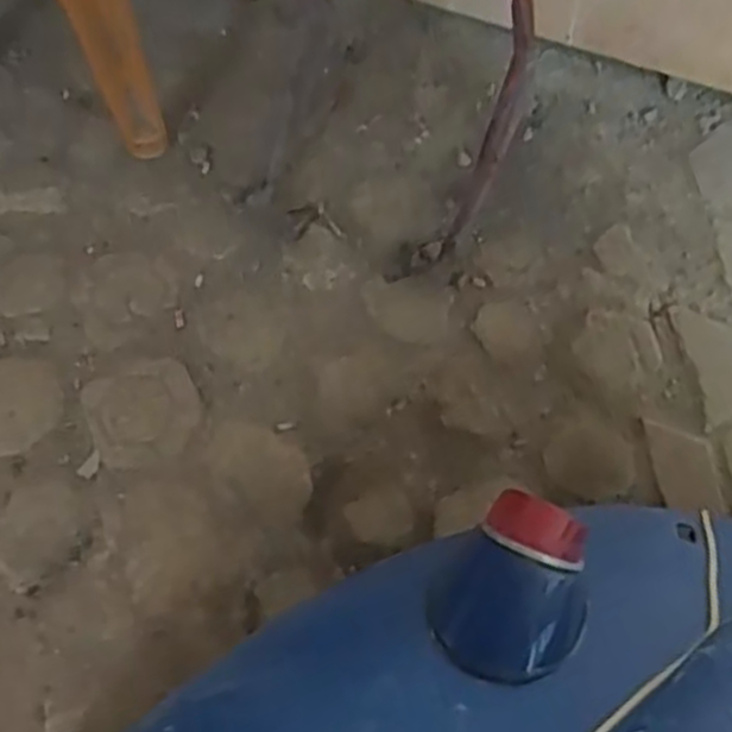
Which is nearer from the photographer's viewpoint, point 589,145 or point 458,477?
point 458,477

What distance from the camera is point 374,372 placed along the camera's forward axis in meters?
1.434

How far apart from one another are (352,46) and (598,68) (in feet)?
1.398

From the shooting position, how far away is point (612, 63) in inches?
61.02

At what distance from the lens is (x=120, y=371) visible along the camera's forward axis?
4.729 feet

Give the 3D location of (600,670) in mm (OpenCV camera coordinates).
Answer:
(184, 238, 729)

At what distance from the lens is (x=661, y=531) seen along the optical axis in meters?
1.025

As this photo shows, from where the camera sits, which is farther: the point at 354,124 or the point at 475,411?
the point at 354,124

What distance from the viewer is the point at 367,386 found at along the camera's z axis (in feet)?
4.674

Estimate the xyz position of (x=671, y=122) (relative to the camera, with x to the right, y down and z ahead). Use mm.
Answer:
(524, -417, 1552)

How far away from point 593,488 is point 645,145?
60.8cm

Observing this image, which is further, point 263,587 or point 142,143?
point 142,143

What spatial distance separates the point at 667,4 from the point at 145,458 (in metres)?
1.086

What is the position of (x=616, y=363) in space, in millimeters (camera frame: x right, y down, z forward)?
(384, -5, 1407)

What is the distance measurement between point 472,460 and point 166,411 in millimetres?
476

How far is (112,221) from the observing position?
1545 mm

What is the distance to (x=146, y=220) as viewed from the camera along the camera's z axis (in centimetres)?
154.5

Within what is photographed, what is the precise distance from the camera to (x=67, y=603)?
52.13 inches

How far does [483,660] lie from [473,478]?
0.669m

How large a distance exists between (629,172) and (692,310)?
0.263m

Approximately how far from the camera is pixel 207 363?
4.677ft
